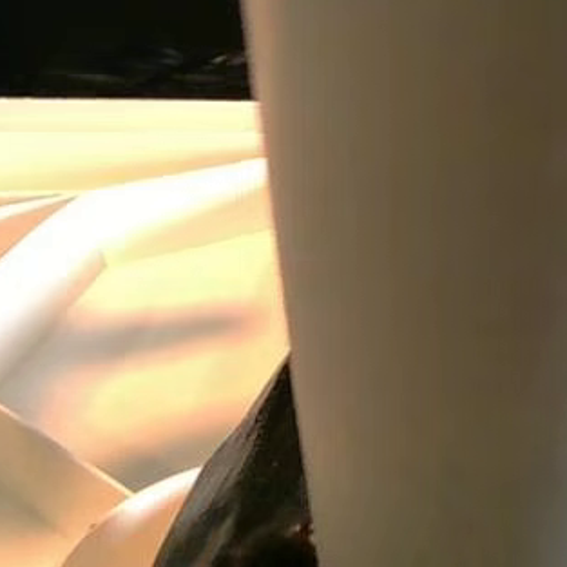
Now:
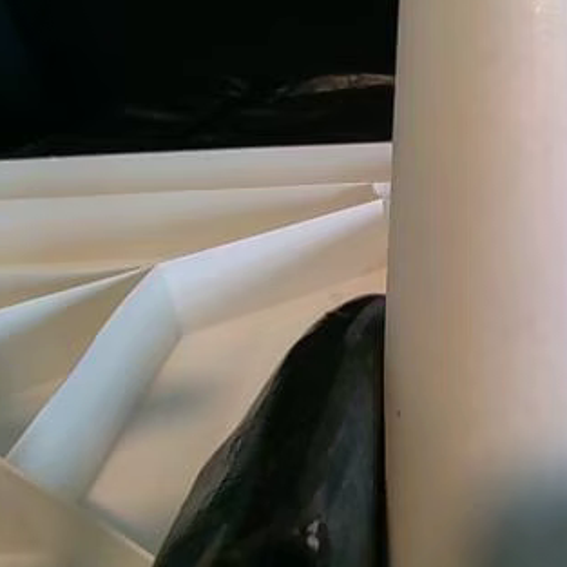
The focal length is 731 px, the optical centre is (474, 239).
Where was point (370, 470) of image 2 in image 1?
on the gripper
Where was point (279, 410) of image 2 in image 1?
on the gripper
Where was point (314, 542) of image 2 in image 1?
on the gripper
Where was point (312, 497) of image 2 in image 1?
on the gripper
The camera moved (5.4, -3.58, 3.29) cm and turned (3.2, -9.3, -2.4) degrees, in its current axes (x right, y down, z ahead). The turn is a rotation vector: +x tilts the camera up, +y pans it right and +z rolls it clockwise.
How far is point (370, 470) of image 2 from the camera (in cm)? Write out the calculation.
In image 1: it moves with the camera, so can't triangulate
Depth by eye ≈ 6.9 cm
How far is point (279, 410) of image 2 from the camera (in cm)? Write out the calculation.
In image 1: it moves with the camera, so can't triangulate
Depth by eye ≈ 6.8 cm
